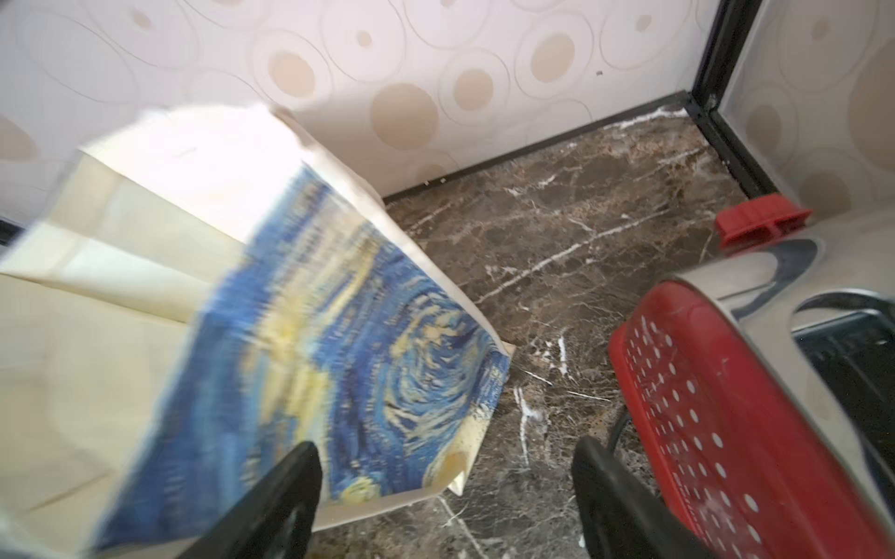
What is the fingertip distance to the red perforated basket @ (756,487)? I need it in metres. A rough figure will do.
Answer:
About 0.14 m straight-line.
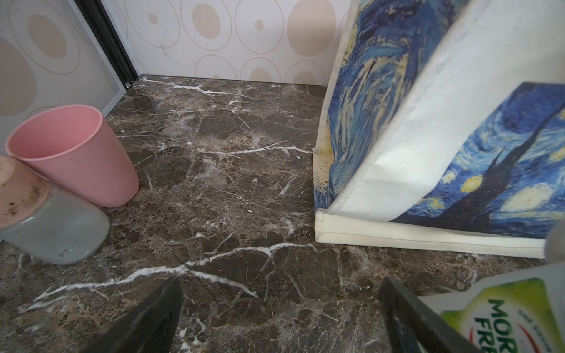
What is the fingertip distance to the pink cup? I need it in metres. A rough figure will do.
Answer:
About 0.29 m straight-line.
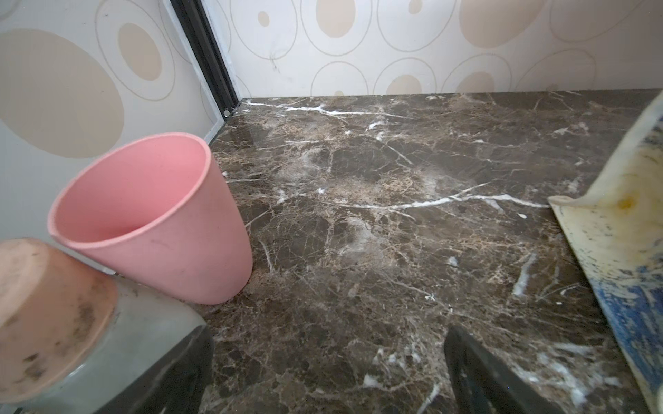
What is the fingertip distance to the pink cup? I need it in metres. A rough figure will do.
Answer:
About 0.15 m straight-line.
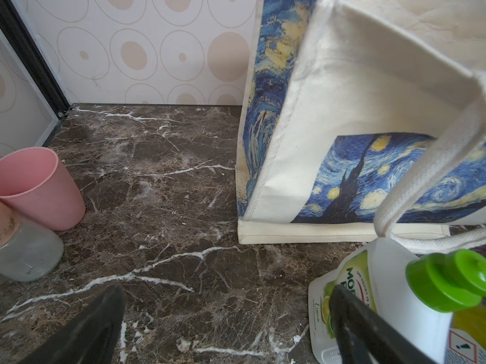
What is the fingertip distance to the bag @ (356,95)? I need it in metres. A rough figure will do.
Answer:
About 0.14 m straight-line.
